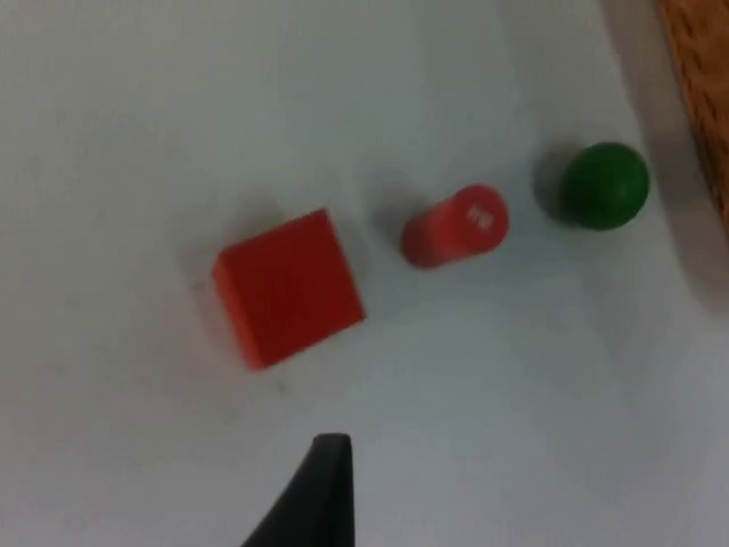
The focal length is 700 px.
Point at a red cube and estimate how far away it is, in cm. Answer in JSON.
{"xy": [288, 288], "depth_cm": 27.8}
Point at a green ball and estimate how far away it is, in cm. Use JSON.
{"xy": [606, 186], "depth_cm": 35.0}
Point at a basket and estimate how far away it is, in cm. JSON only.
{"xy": [697, 80], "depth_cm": 39.6}
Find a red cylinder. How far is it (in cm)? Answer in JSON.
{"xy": [457, 225], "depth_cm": 28.5}
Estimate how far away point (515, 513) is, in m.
0.352
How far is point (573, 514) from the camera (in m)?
0.361
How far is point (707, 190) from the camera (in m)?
0.412
